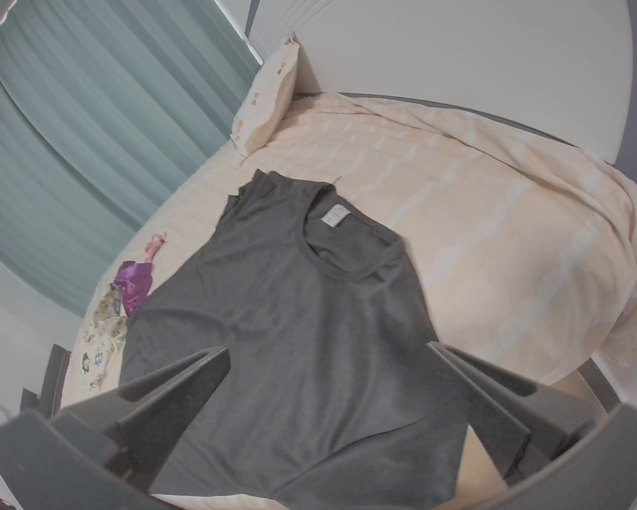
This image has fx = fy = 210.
**Question:** In three-dimensional space, how far apart are the surface at (328, 439) and the surface at (323, 143), in centimeters?
**Answer:** About 48.1cm apart.

**Question:** From the camera, how far is the surface at (323, 143), in centimeters?
**Answer:** Around 42.9cm.

**Question:** So which is further, the surface at (187, 141) or the surface at (173, 320)?
**Answer:** It would be the surface at (187, 141).

**Question:** Depth estimate for the surface at (340, 340), please. I need it in centimeters.
**Answer:** Roughly 17.8cm from the viewpoint.

**Question:** Not the pixel distance, the real one: how far is the surface at (173, 320) from the surface at (393, 228), in centimeters?
**Answer:** roughly 39.3cm

**Question:** Can you tell if the surface at (393, 228) is more than 27cm away from the camera? Reply YES or NO.
**Answer:** NO

**Question:** From this vantage point, how far off is the surface at (328, 439), in centimeters?
**Answer:** 13.8cm from the camera.

**Question:** What's the z-distance of the surface at (415, 314) from the camera, in centimeters?
**Answer:** Looks like 15.7cm.

